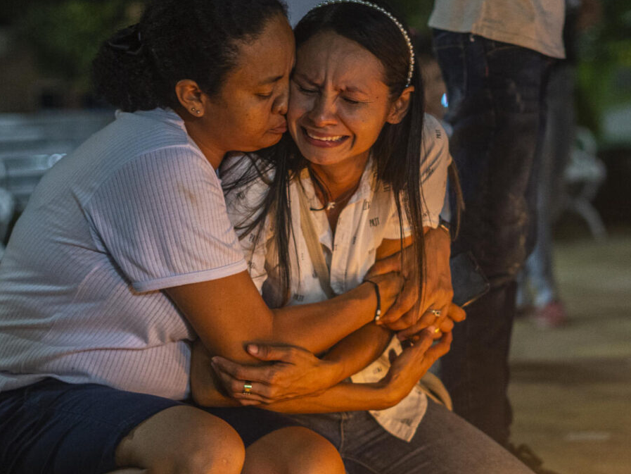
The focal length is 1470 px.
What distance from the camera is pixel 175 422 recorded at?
9.03 ft

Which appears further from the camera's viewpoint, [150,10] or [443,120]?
[443,120]

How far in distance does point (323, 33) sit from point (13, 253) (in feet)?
2.52

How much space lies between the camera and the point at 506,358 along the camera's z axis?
389 cm

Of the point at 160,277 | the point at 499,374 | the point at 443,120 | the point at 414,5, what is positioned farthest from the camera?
the point at 414,5

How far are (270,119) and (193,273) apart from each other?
14.2 inches

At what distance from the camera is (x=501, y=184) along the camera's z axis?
12.7 feet

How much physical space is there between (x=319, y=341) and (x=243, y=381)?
0.20 meters

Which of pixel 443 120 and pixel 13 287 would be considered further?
pixel 443 120

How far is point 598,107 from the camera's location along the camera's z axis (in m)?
31.3

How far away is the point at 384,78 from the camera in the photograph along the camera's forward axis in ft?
9.98

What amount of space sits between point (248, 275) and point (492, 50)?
1296 mm

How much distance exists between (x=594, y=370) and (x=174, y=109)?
323 cm

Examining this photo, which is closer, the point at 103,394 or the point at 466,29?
the point at 103,394

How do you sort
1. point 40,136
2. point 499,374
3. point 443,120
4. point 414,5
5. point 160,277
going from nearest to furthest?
point 160,277, point 499,374, point 443,120, point 40,136, point 414,5

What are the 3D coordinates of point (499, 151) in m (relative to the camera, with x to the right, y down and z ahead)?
(0.48, -0.23, 3.86)

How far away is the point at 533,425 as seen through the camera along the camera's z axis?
4766 millimetres

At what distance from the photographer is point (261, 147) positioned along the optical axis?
2.99 m

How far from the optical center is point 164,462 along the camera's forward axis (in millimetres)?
2705

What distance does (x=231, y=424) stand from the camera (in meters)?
2.98

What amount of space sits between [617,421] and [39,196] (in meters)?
2.45

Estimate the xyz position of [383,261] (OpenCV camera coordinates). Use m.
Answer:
(0.15, 0.05, 3.18)

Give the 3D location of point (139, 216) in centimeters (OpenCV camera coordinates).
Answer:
(-33, -4, 278)
